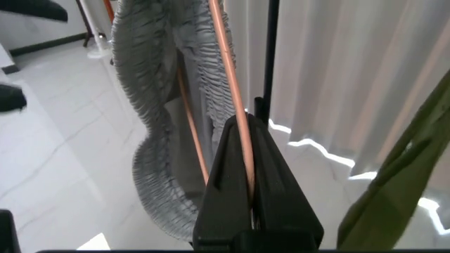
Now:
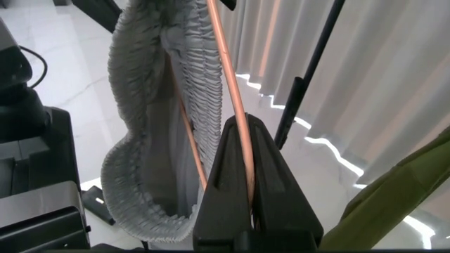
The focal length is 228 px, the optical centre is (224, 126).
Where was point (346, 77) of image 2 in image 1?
[310, 75]
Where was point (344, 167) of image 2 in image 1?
[334, 162]
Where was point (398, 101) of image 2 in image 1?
[364, 86]
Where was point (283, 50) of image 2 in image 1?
[243, 64]
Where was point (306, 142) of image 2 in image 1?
[291, 146]
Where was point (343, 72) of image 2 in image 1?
[305, 72]
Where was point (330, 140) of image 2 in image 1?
[312, 138]
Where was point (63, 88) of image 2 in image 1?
[28, 160]
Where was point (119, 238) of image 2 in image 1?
out of view
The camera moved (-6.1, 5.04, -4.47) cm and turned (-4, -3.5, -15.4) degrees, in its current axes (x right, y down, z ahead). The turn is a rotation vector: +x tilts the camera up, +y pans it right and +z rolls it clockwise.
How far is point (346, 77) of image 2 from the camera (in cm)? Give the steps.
Match in image 1: (310, 75)
Lens distortion: small
Without the rotation = (310, 75) rotated by (4, 3.5, 15.4) degrees = (341, 84)
Parallax in y = 84 - 77 = 7 px, too small to triangulate
Estimated depth ≈ 123.7 cm
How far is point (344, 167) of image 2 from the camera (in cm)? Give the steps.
Match in image 1: (334, 162)
Lens distortion: small
Without the rotation = (334, 162) rotated by (4, 3.5, 15.4) degrees = (338, 177)
Parallax in y = 177 - 167 = 10 px
Pixels from centre = 177 - 126 = 51 px
Depth = (focal length * move down - pixels from centre * move ahead) / parallax = (228 * 5.04 - 51 * (-4.47)) / 10 = (1149.12 - (-227.97)) / 10 = 1377.09 / 10 = 137.7 cm
